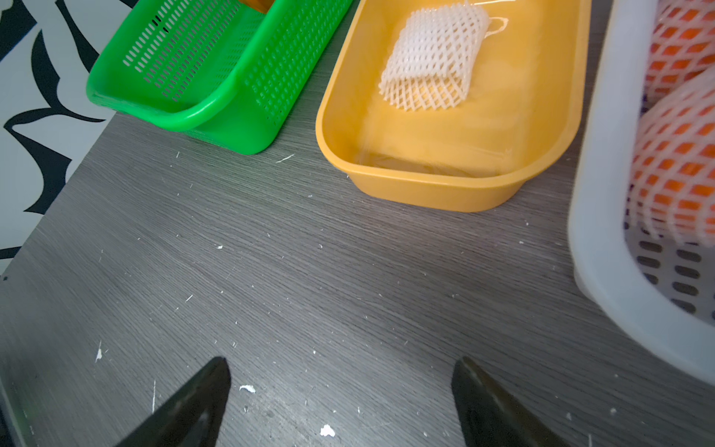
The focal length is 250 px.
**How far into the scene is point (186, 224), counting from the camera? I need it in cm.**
Point (186, 224) sits about 30.4 centimeters away.

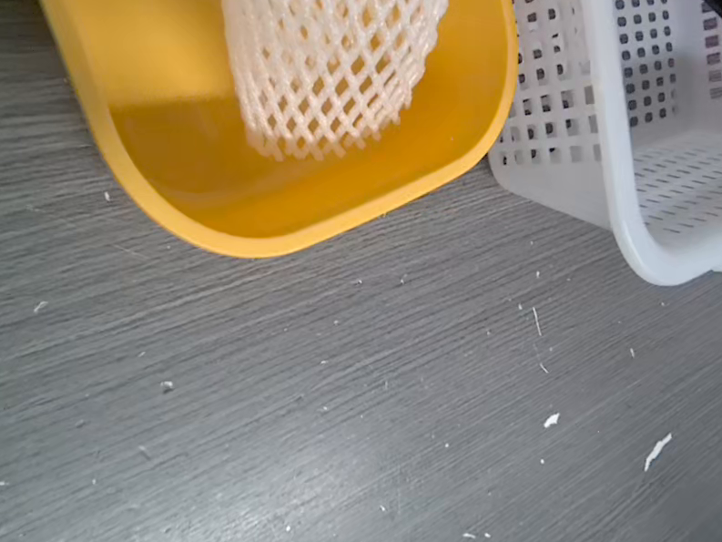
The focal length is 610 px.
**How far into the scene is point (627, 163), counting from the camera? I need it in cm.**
Point (627, 163) sits about 21.6 centimeters away.

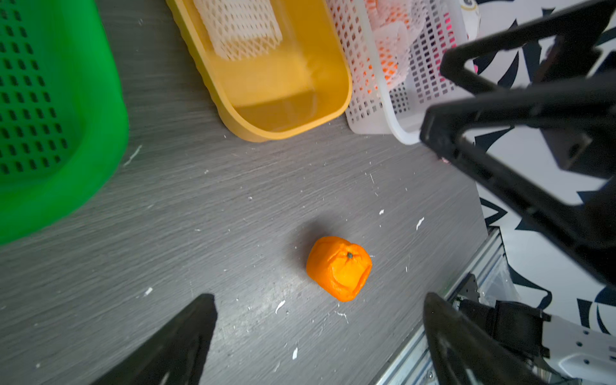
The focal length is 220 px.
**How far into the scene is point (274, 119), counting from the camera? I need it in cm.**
Point (274, 119) sits about 27.0 centimeters away.

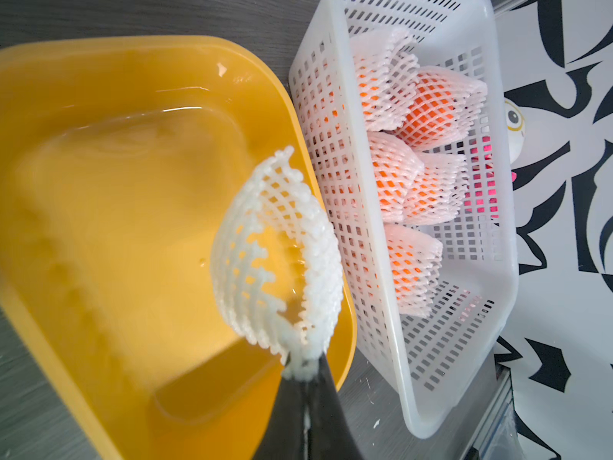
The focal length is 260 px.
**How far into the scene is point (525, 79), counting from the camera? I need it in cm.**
Point (525, 79) sits about 46.1 centimeters away.

